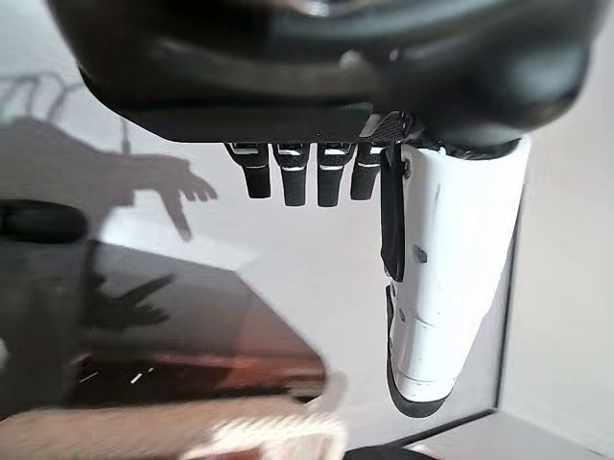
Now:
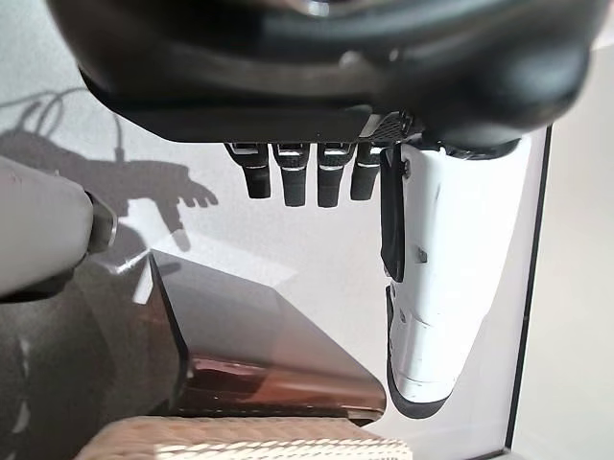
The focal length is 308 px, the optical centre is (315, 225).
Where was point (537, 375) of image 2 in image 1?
[522, 335]
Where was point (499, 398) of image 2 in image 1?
[486, 359]
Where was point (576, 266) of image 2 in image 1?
[559, 228]
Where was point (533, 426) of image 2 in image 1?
[519, 384]
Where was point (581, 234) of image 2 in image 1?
[565, 195]
